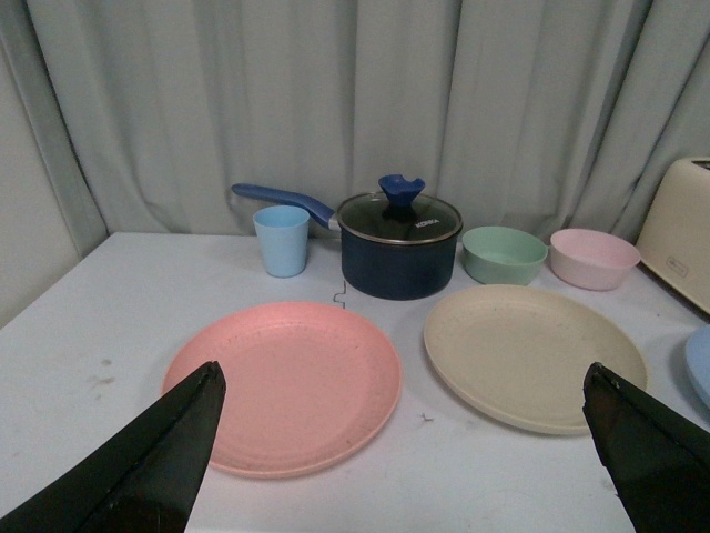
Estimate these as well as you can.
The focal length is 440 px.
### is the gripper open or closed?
it's wide open

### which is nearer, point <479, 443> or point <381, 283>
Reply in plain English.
Point <479, 443>, it seems.

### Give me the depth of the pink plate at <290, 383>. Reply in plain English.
447 mm.

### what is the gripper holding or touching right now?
it isn't holding anything.

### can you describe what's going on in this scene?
a white table in front of a pale grey curtain has a pink plate and a beige plate on it, with a light blue cup, a dark blue pot with a glass lid, and green and pink bowls behind them. a cream-coloured appliance and part of a blue dish show at the right edge. two black gripper fingers reach in from the bottom corners.

